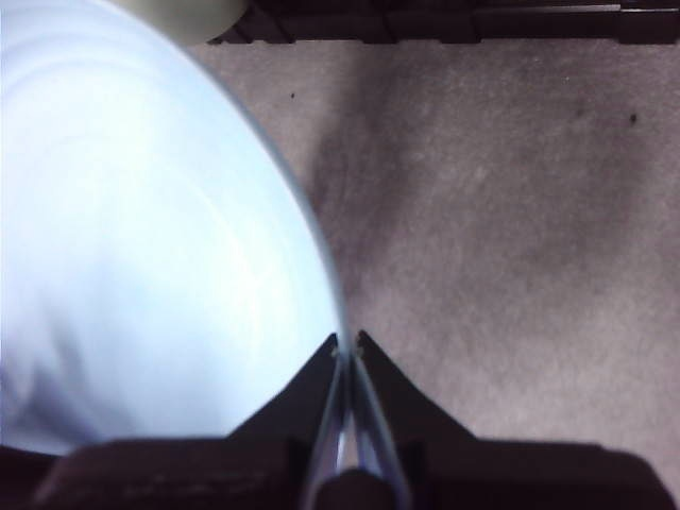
Q1. If you stretched a string from the surface at column 541, row 327 straight to the surface at column 451, row 143, how long would it be in cm? No need to be exact. Leave out the unit.
A1. 11

Q2. How far from the camera would you say the surface at column 648, row 322 is in cm? No need to be exact. Leave out the unit.
A2. 22

Q3. Which has the larger depth value, the surface at column 302, row 390 or the surface at column 208, row 232?
A3. surface at column 208, row 232

Q4. Calculate the distance from the surface at column 329, row 345 to the surface at column 367, row 54. Give it in cm. No need to be exact. Leave out the unit.
A4. 25

Q5. Tell me the distance from the viewpoint to the surface at column 329, row 345. Give it in cm. No need to be exact. Leave out the unit.
A5. 12

